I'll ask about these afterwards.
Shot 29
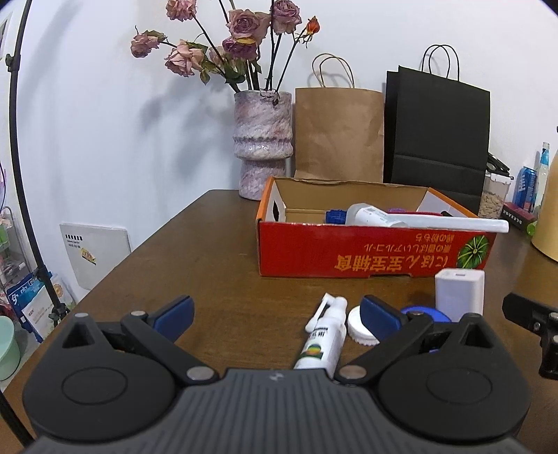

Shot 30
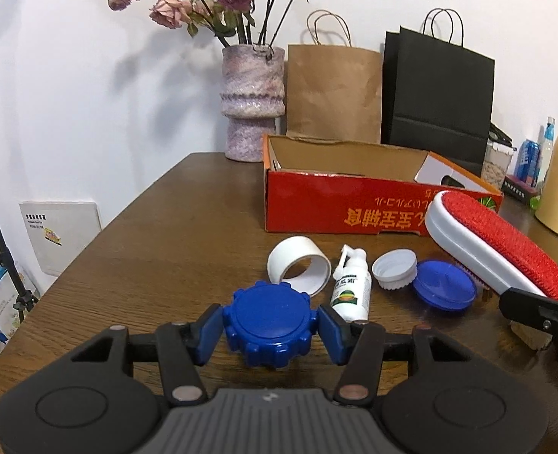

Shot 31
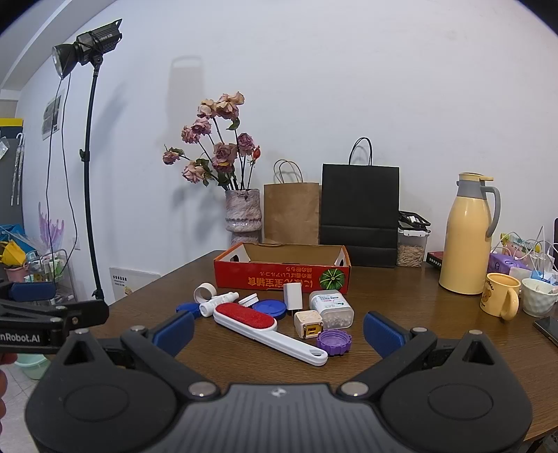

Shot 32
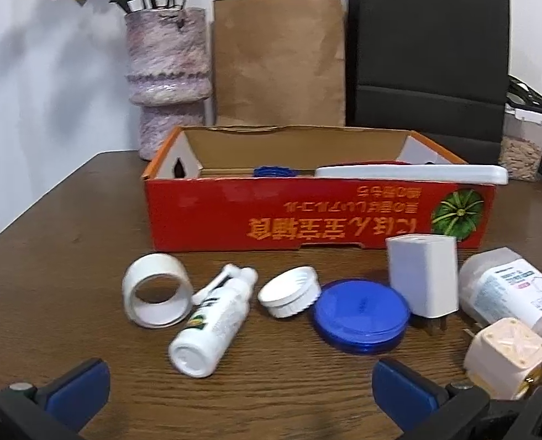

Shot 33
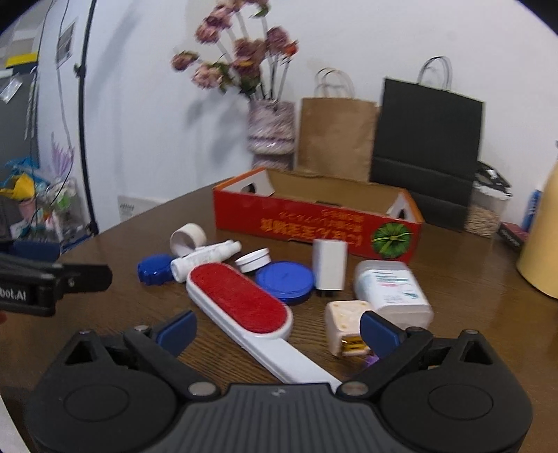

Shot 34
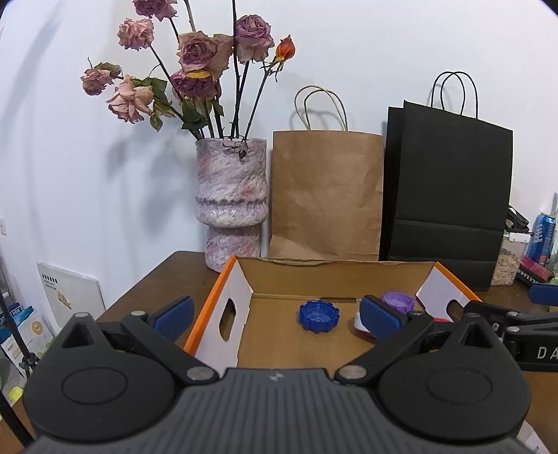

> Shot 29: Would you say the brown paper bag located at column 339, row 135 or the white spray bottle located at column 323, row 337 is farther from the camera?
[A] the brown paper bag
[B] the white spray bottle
[A] the brown paper bag
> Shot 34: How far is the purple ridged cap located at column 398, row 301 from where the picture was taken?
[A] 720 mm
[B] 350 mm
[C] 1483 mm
[B] 350 mm
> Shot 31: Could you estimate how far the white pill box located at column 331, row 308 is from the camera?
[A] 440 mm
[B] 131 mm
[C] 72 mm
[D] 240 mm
[A] 440 mm
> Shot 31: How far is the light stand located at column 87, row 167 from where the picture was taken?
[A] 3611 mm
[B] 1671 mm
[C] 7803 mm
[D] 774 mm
[D] 774 mm
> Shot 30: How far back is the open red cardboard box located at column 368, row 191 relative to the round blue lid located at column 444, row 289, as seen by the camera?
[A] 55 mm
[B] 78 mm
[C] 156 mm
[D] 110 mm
[B] 78 mm
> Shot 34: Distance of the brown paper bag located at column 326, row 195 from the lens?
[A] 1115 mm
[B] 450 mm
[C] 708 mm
[B] 450 mm
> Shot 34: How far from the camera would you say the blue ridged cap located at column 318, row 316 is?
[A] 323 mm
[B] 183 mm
[A] 323 mm
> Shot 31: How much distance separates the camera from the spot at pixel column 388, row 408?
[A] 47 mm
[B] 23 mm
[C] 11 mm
[A] 47 mm
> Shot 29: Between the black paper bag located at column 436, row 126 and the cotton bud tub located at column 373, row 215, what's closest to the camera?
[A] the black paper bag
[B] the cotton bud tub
[B] the cotton bud tub
